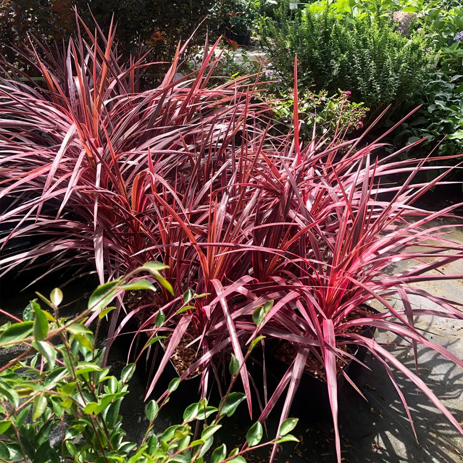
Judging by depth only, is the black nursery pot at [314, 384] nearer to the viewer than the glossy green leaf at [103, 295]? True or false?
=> false
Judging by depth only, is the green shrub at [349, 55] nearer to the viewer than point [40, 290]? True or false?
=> false
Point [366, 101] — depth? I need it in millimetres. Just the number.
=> 2782
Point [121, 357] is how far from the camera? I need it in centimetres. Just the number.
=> 171.3
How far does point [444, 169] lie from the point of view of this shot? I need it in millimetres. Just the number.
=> 2794
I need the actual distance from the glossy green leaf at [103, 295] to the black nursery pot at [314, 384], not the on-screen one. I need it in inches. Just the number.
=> 27.1
